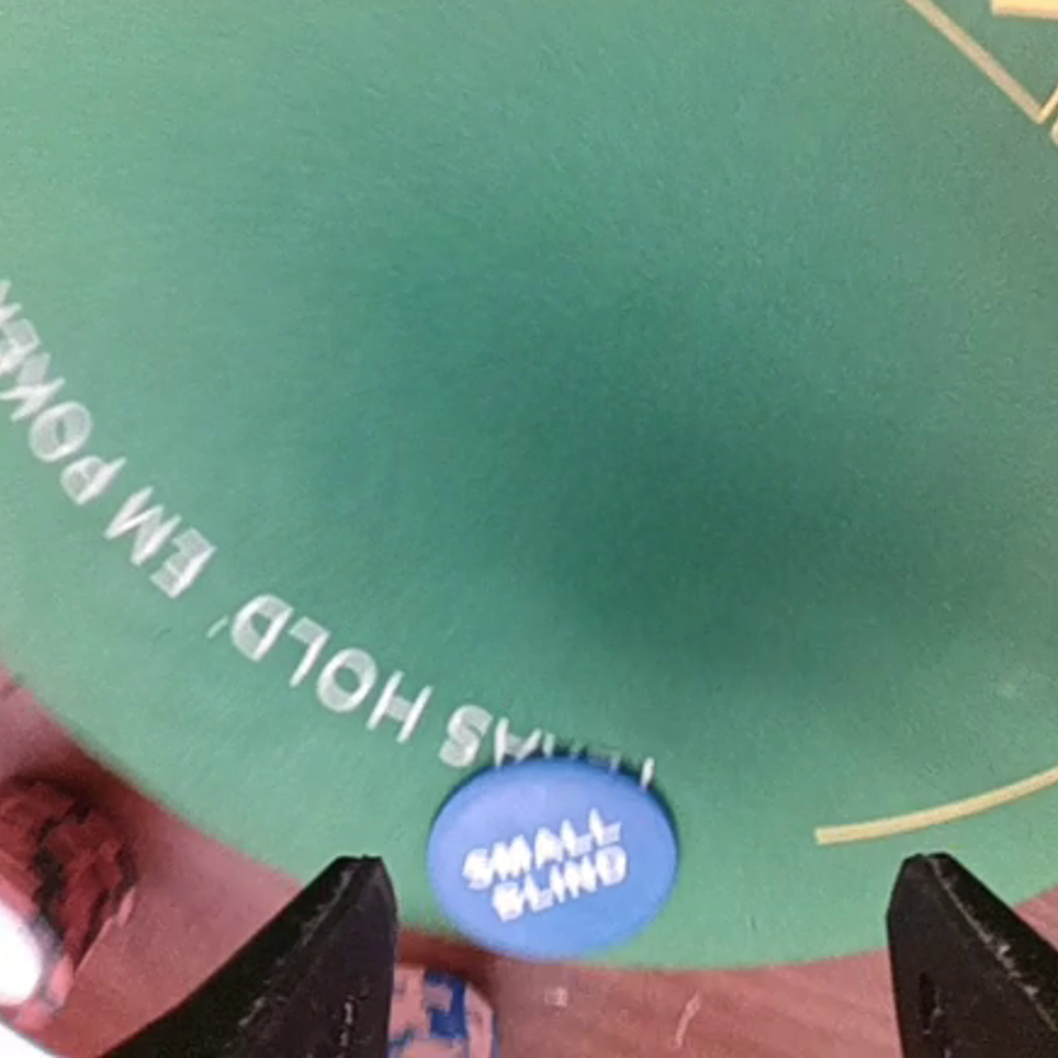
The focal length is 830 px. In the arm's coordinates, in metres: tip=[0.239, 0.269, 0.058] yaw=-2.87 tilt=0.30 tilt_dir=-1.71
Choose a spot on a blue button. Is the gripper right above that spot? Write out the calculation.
Blue button: pixel (550, 852)
Where the gripper would land: (605, 724)
Offset right in the picture ~ -0.011 m
Offset up in the picture ~ -0.026 m
Picture right, in the arm's axes = (cos(yaw), sin(yaw)) = (cos(-2.87), sin(-2.87)) = (-0.963, -0.268)
Picture up, in the arm's axes = (-sin(yaw), cos(yaw)) = (0.268, -0.963)
Move = offset right * picture right + offset up * picture up = -0.011 * (-0.963, -0.268) + (-0.026) * (0.268, -0.963) = (0.004, 0.028) m
Target = tip + move = (0.239, 0.269) + (0.004, 0.028) = (0.243, 0.297) m
Length of the move = sqrt(0.004**2 + 0.028**2) = 0.028 m
Lined up (within 0.02 m)? 0.028 >= 0.02, so no
